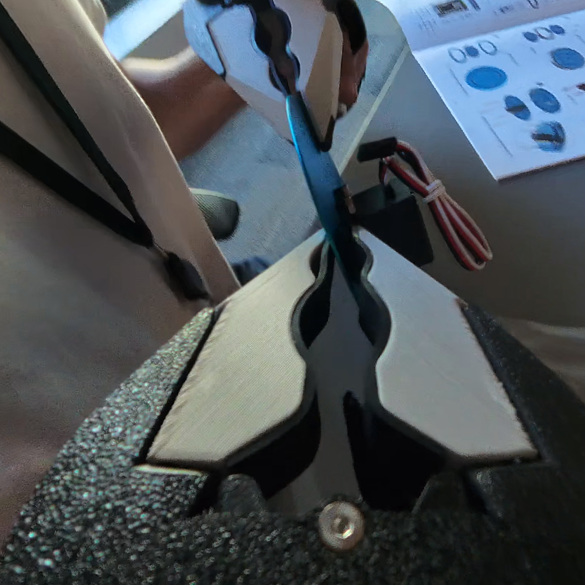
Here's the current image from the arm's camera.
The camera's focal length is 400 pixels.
Query: What is the distance between the camera and point (x=37, y=16)? Report lengths in mm. Leave out the unit.
Result: 235
Query: Work out whether point (x=118, y=166) or point (x=35, y=224) is the more distant one.
Result: point (x=118, y=166)
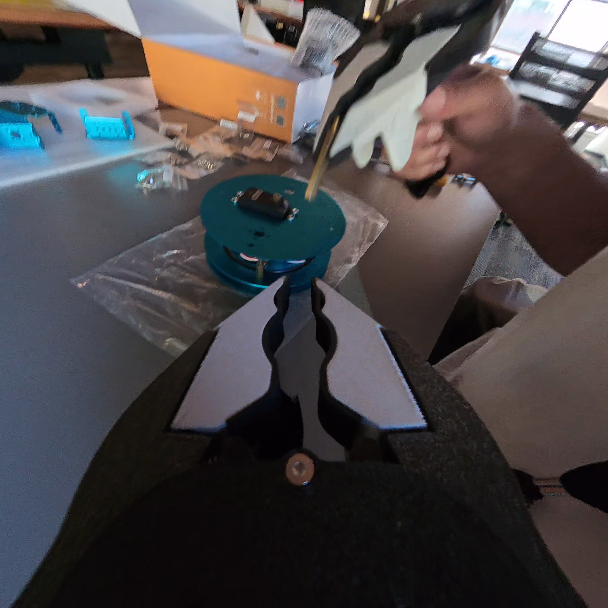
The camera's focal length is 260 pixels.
Query: What is the distance between the camera and the orange box at (x=217, y=85)? Report lengths in mm. Leave out the unit.
Result: 433
Query: Work out whether the grey table at (x=66, y=328) or point (x=476, y=269) is the more distant one.
Result: point (x=476, y=269)
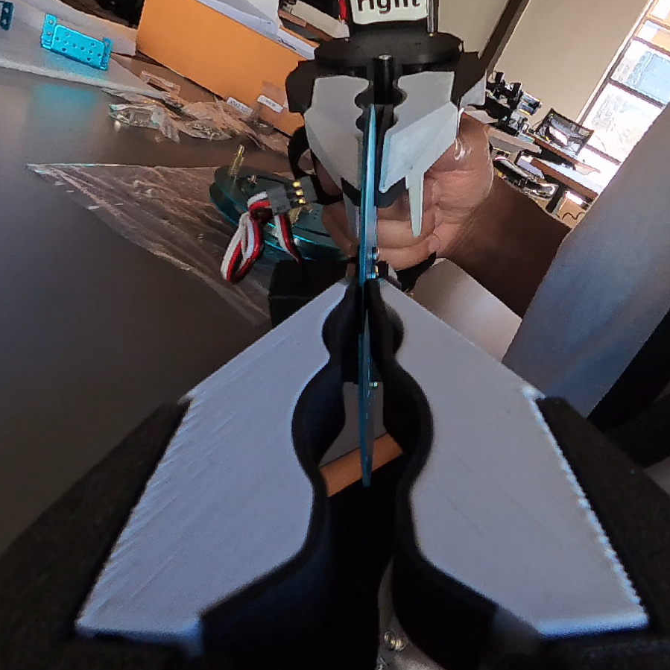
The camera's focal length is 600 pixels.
Query: What is the distance between the camera and the thin blue plate at (x=365, y=215)? Report lengths in mm. Leave out the unit.
Result: 170
Query: Work out whether point (x=46, y=624) or point (x=359, y=109) is the more distant one.
Result: point (x=359, y=109)
